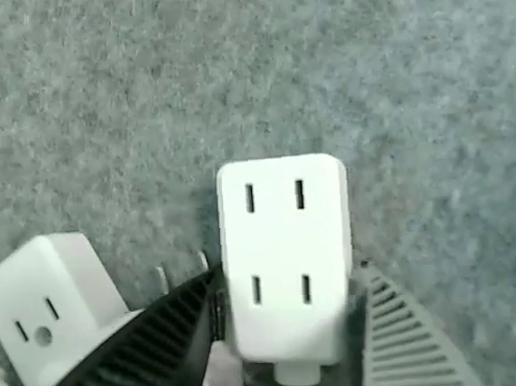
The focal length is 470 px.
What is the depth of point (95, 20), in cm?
12.9
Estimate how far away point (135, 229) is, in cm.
12.7
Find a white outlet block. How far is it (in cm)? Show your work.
Position in the image: (285, 242)
Edges: (280, 158), (293, 363)
Size in the image = sqrt((293 - 280)^2 + (363 - 158)^2) = 205 px
Actual size ≈ 4.6 cm
Depth = focal length * actual size / size in the image = 470 * 4.6 / 205 = 10.5 cm
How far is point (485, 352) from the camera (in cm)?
10.7
